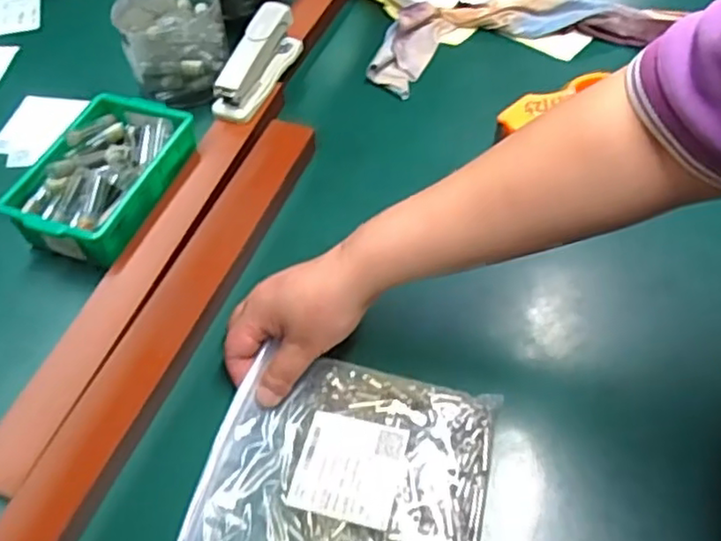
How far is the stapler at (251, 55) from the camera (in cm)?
61.3
